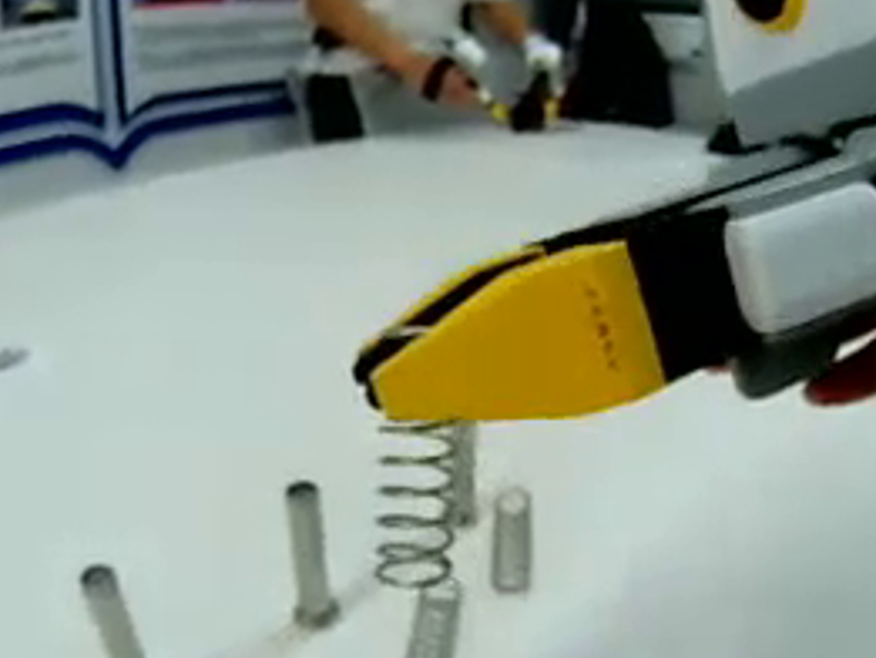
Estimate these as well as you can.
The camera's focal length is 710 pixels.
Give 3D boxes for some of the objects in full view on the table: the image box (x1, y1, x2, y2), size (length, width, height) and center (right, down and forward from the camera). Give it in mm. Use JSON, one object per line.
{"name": "metal cylinder", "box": [285, 480, 339, 628], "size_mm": [15, 11, 56], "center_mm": [-42, 80, 233]}

